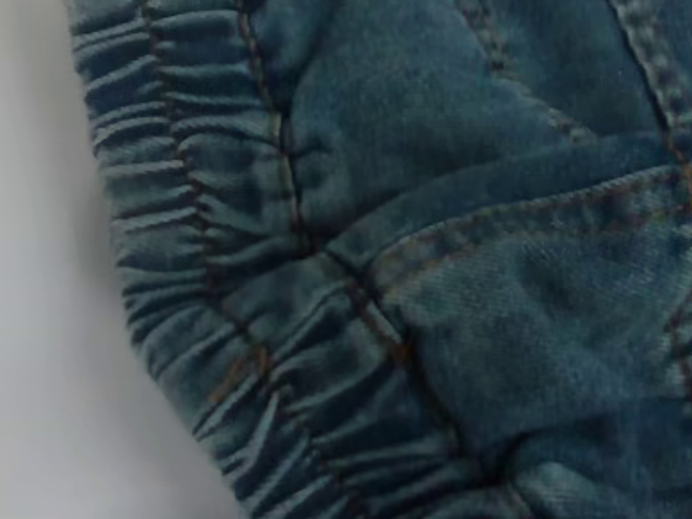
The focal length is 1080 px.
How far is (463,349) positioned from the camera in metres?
0.231

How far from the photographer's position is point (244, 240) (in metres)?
0.243

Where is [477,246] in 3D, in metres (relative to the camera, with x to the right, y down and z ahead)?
(0.029, -0.003, 0.239)

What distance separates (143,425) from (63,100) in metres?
0.083

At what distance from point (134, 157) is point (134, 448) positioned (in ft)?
0.217

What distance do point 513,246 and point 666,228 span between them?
0.034 metres

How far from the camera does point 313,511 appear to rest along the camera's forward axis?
223mm

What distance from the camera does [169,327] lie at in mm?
234

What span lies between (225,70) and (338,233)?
1.90 inches

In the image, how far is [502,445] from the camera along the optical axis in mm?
228

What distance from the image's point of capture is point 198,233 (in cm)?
24.2

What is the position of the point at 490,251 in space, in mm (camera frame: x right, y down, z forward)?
(31, -2, 239)

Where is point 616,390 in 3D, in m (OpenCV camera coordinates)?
(0.058, 0.028, 0.237)

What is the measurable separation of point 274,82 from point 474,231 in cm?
5.9

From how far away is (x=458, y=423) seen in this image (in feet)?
0.752

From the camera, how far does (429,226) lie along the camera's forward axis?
0.242 m

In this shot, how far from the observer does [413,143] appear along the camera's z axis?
254 mm

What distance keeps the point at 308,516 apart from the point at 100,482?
0.046 m
